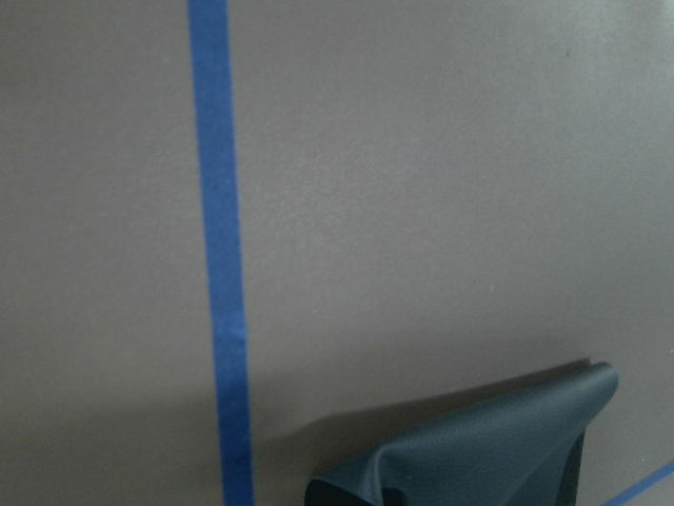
Q: Need the farther of the spot at pixel x=606, y=273 and the spot at pixel x=452, y=290 from the camera.
A: the spot at pixel x=606, y=273
B: the spot at pixel x=452, y=290
A: A: the spot at pixel x=606, y=273
Q: What's the camera depth reading for the spot at pixel x=254, y=220?
A: 0.318 m
B: 0.145 m
C: 0.098 m
D: 0.215 m
A: B: 0.145 m
Q: Which is further off, the spot at pixel x=588, y=43 or the spot at pixel x=57, y=458?
A: the spot at pixel x=588, y=43
B: the spot at pixel x=57, y=458
A: A: the spot at pixel x=588, y=43
Q: Any idea how far the spot at pixel x=16, y=216 is from the spot at pixel x=452, y=290?
A: 0.068 m
B: 0.147 m
A: B: 0.147 m
Q: How far into the scene is the spot at pixel x=16, y=216, counting from the camera?
A: 0.871 m
B: 0.442 m
C: 0.225 m
D: 0.114 m
A: D: 0.114 m
